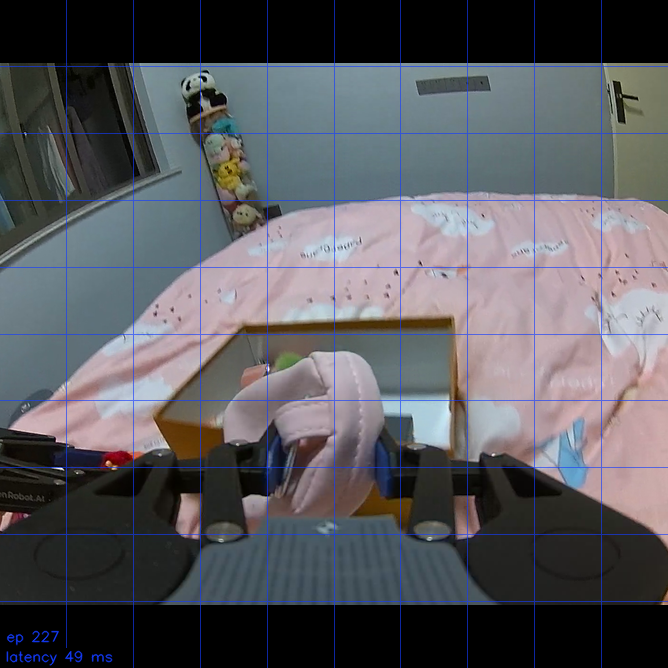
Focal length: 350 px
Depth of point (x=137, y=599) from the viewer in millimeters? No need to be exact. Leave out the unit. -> 35
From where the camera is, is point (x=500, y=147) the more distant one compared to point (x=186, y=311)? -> Yes
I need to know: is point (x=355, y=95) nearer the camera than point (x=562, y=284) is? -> No
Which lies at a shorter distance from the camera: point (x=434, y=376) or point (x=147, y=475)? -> point (x=147, y=475)
